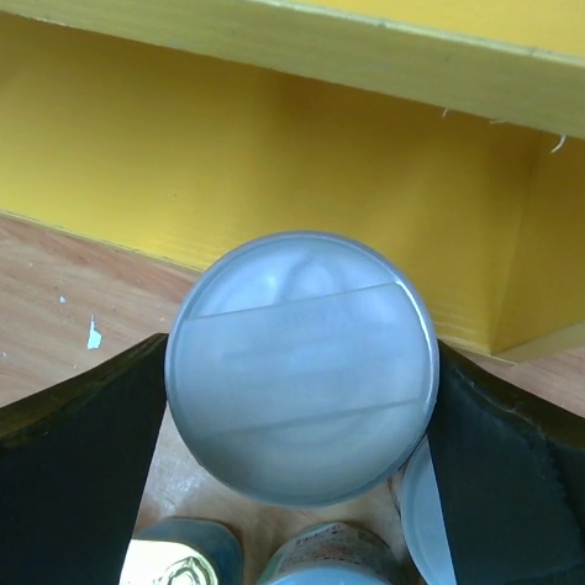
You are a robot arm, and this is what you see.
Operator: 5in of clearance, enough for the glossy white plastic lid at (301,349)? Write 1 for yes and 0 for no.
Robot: 1
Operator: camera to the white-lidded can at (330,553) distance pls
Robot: roughly 6in
